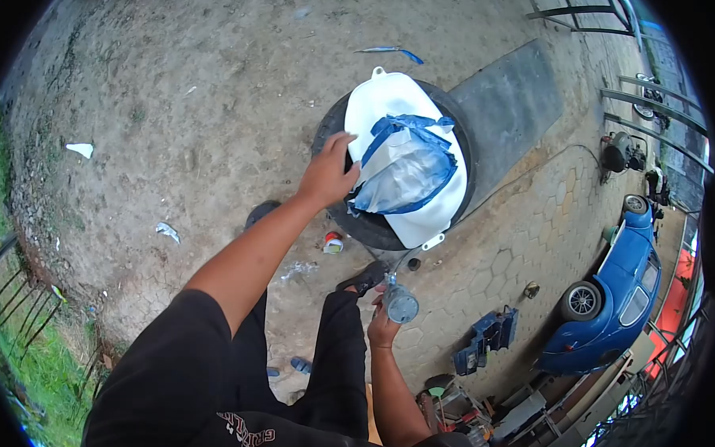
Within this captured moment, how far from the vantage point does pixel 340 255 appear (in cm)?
116.3

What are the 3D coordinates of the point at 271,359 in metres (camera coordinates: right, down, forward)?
(-0.520, 0.829, 1.260)

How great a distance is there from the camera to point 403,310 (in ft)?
1.387

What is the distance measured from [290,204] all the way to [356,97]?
384 millimetres

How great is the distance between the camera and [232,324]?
27.2 cm

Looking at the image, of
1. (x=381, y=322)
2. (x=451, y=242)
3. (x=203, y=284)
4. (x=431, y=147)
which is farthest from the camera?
(x=451, y=242)

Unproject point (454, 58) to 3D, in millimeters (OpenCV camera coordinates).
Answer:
(468, -787, 901)

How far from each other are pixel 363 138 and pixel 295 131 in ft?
1.313

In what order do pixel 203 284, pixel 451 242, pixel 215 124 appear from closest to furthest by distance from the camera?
pixel 203 284, pixel 215 124, pixel 451 242

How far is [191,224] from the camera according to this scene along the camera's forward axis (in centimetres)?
90.8

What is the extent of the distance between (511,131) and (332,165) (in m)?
1.214

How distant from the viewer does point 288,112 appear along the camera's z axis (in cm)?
85.3

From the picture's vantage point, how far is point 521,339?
6.659 ft

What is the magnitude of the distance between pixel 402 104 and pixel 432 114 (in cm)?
8.9

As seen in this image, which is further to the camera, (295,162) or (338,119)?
(295,162)

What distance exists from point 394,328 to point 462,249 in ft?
3.172

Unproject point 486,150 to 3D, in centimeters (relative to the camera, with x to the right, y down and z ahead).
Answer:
(68.2, -39.1, 112.9)

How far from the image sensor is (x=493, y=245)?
1.364m

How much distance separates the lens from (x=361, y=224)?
2.684 feet

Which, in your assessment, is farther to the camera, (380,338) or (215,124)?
(215,124)

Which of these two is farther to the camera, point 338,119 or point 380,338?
point 338,119

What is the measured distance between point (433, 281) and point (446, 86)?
1045 millimetres

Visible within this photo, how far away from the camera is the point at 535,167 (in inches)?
49.95
